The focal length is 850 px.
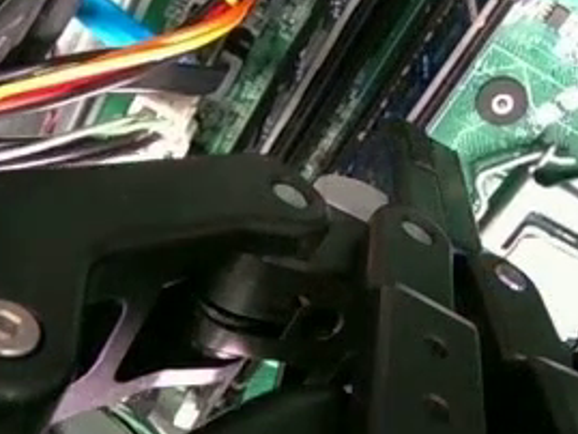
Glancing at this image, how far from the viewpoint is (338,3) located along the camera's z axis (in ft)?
0.561

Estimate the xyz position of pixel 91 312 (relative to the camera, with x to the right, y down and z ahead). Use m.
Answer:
(-0.023, 0.011, 0.099)

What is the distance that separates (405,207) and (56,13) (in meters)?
0.067

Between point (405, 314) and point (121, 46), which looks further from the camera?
point (121, 46)

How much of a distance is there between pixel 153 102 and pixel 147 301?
0.261 feet

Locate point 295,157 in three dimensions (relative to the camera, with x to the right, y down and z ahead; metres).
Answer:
(0.002, -0.014, 0.203)

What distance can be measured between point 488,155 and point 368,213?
7.4 cm

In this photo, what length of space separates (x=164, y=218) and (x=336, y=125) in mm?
100

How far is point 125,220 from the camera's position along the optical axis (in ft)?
0.322

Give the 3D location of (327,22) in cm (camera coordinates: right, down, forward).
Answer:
(0.8, -3.9, 17.3)

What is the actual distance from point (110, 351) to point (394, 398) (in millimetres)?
37

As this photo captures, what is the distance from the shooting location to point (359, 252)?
124 millimetres

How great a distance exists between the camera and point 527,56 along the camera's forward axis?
0.617 ft

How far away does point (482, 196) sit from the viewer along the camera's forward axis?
0.204 meters

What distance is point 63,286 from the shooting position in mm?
84

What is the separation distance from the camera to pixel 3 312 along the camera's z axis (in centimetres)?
7.8

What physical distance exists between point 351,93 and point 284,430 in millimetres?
120

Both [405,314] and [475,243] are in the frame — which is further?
[475,243]

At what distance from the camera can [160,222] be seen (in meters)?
0.101

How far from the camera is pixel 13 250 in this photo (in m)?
0.086
